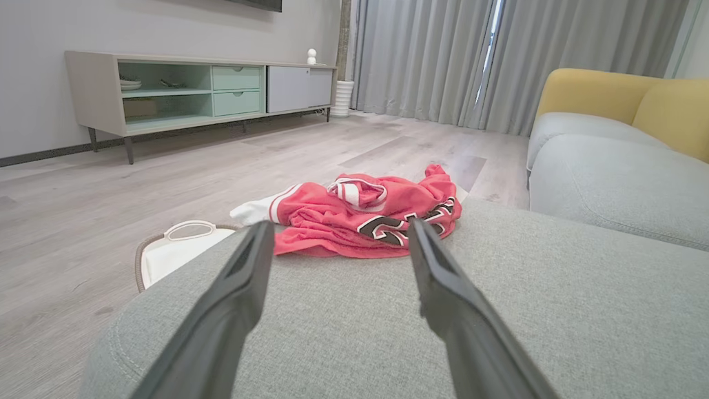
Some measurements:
Okay, the point at (511,8) versus the point at (385,21): which one's closer to the camera?
the point at (511,8)
Does the point at (362,152) or the point at (358,137) sit farther from the camera?
the point at (358,137)
is the camera less than 1 m away from the point at (681,231)
Yes or no?
yes
Nearer to camera: the point at (326,265), or the point at (200,156)?
the point at (326,265)
Please estimate how far the point at (511,8) lies from the point at (362,152). I need it in m.
2.32 m
